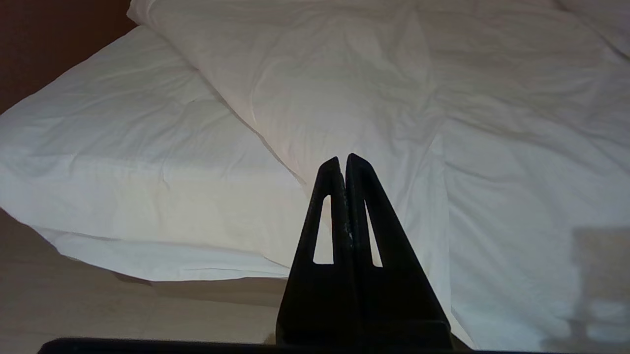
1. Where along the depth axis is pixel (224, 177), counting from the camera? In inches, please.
19.6 inches or so.
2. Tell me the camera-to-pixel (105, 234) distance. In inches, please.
I'd estimate 25.0 inches.
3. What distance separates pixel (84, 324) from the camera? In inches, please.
I'd estimate 34.5 inches.
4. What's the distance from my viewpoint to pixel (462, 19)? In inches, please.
Its depth is about 32.2 inches.
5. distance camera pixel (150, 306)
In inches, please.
Depth: 35.5 inches.
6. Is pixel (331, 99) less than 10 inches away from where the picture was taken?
nope
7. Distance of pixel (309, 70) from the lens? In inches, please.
19.8 inches from the camera.
